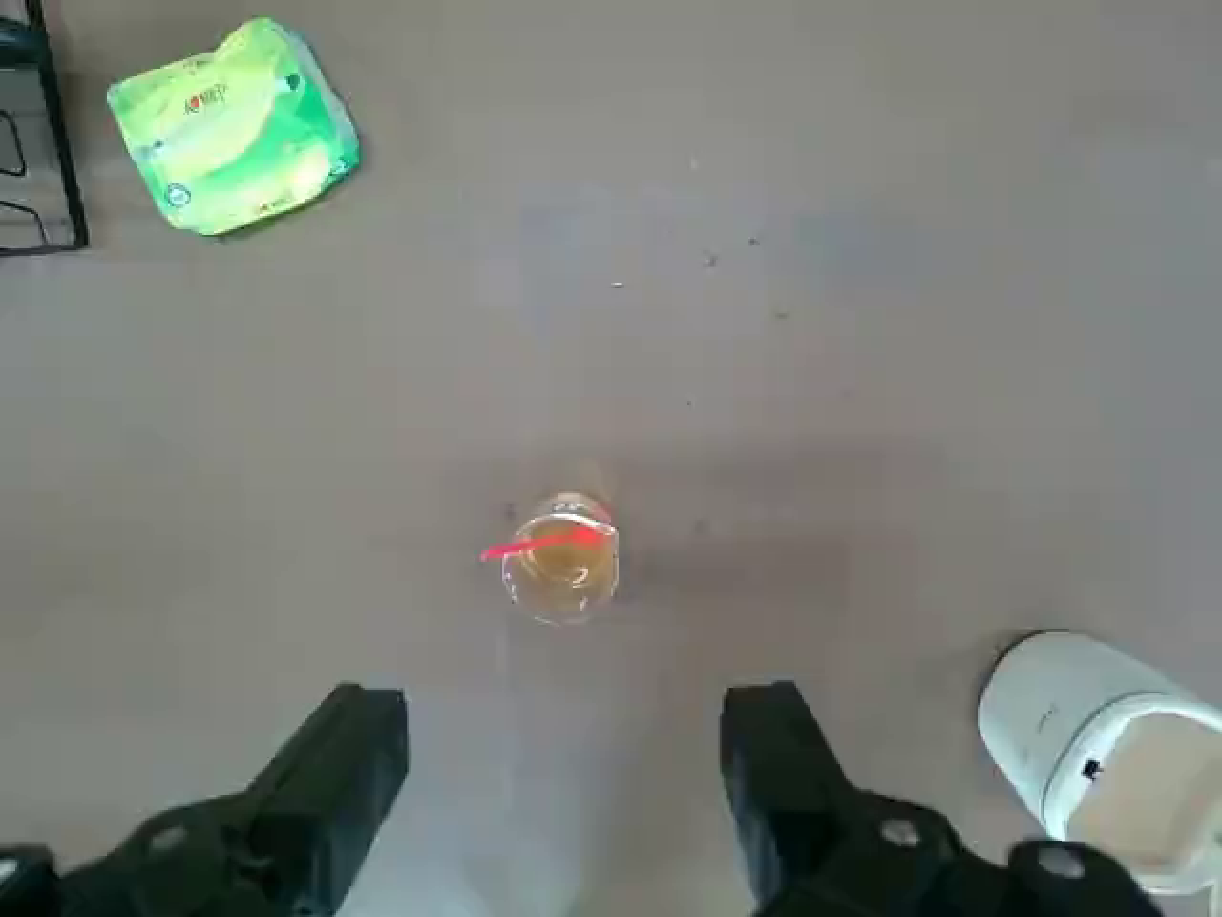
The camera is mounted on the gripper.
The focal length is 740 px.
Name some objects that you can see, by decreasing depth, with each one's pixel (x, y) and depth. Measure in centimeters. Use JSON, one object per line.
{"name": "clear glass cup", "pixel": [566, 583], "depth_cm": 54.7}
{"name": "red straw", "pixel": [579, 533], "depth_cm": 53.9}
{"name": "green plastic package", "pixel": [249, 130], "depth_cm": 49.5}
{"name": "white container", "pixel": [1106, 751], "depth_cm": 47.3}

